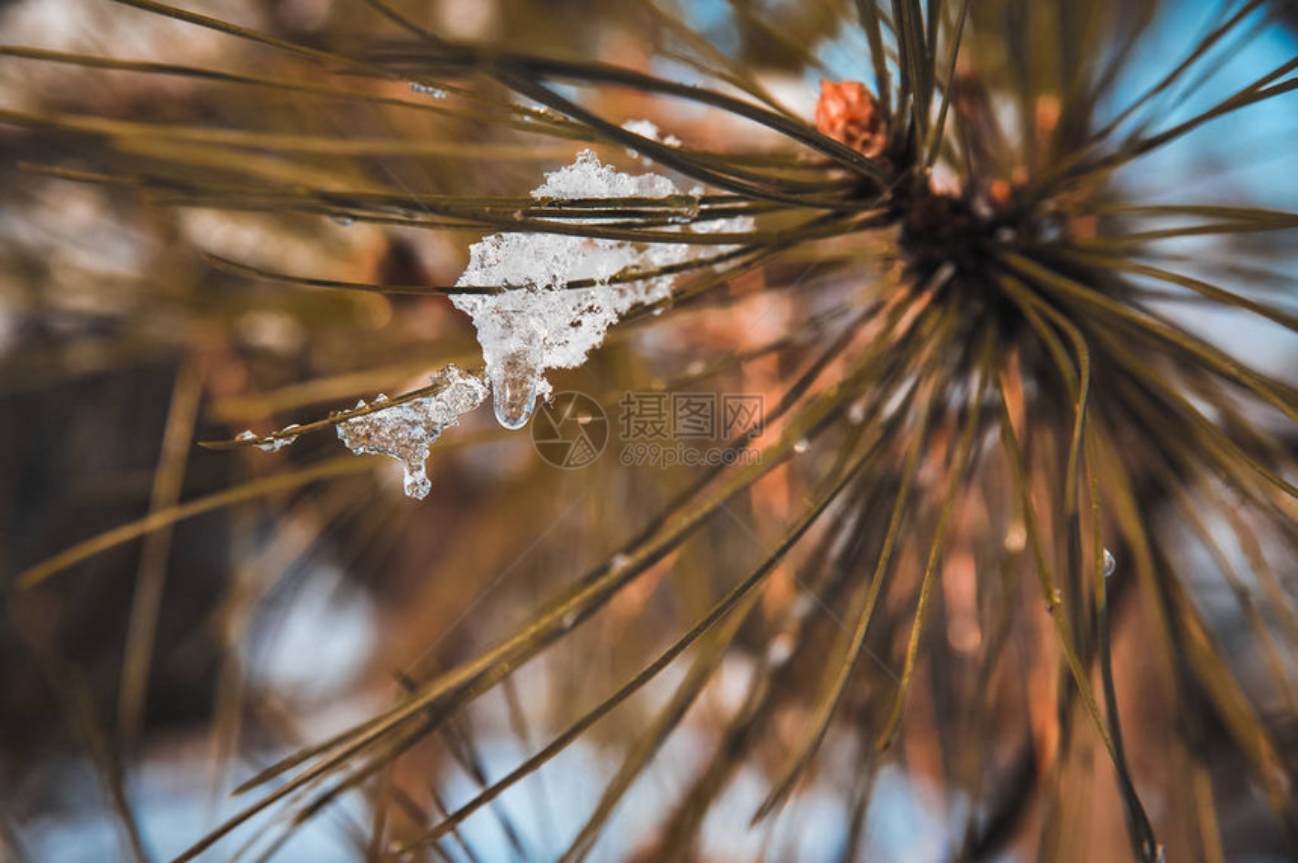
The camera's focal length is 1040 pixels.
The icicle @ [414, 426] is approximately 1.8 cm in width.
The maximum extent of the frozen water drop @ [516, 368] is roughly 1.5 cm.
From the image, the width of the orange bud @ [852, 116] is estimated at 0.8 cm.
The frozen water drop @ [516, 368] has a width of 0.7 cm.
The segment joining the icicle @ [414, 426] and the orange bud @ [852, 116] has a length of 7.2 cm.
